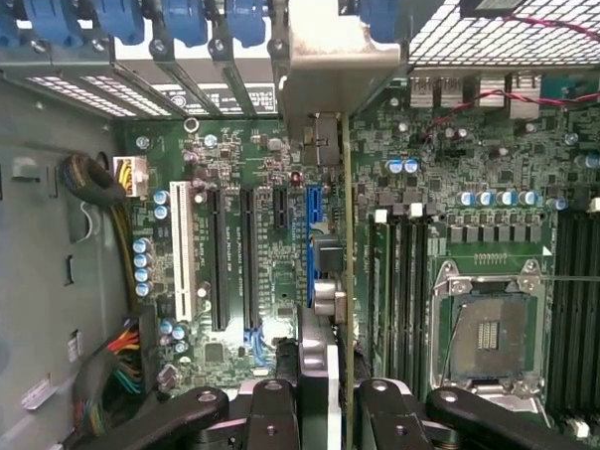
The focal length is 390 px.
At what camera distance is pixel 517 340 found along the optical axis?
0.847ft

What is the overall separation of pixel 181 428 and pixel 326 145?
88mm

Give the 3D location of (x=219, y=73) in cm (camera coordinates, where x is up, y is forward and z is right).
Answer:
(5.9, 15.3, -3.2)

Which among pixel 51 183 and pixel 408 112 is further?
pixel 408 112

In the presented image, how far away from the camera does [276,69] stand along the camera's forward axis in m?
0.149

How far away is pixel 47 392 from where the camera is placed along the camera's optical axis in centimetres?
17.0

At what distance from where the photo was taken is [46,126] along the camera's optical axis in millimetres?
174

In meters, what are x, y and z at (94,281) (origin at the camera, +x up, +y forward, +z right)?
(-0.031, 0.214, -0.114)

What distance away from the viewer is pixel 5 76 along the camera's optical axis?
0.469 feet

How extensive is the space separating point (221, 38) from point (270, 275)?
0.501 feet

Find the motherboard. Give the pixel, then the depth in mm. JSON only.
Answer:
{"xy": [239, 169], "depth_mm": 245}

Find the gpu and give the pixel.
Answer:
(331,278)

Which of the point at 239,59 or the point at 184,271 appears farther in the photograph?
the point at 184,271

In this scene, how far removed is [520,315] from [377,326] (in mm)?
95

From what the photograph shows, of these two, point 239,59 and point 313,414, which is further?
point 239,59

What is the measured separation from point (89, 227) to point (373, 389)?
174mm

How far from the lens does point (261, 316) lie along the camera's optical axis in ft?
0.830

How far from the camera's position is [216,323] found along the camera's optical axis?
24.9 centimetres

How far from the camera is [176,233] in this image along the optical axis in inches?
9.19
